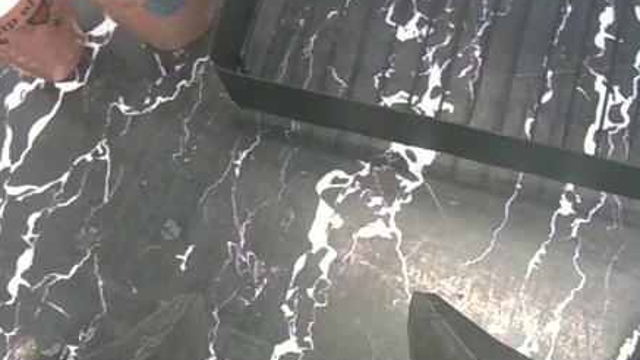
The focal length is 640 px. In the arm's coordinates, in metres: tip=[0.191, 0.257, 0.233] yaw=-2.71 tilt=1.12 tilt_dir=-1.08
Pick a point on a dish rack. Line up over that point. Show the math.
Dish rack: pixel (526, 19)
Where the gripper would land: (344, 349)
Error right in the picture ≈ 0.117 m
Error up in the picture ≈ 0.198 m
Picture right, in the arm's axes = (cos(yaw), sin(yaw)) = (cos(-2.71), sin(-2.71)) = (-0.908, -0.418)
Picture up, in the arm's axes = (-sin(yaw), cos(yaw)) = (0.418, -0.908)
Move = error right × picture right + error up × picture up = 0.117 × (-0.908, -0.418) + 0.198 × (0.418, -0.908) = (-0.023, -0.229) m
Goal = tip + move = (0.191, 0.257) + (-0.023, -0.229) = (0.168, 0.028) m
Distance to move = √((-0.023)² + (-0.229)²) = 0.230 m
Lined up to begin with (within 0.02 m)? 0.230 ≥ 0.02, so no
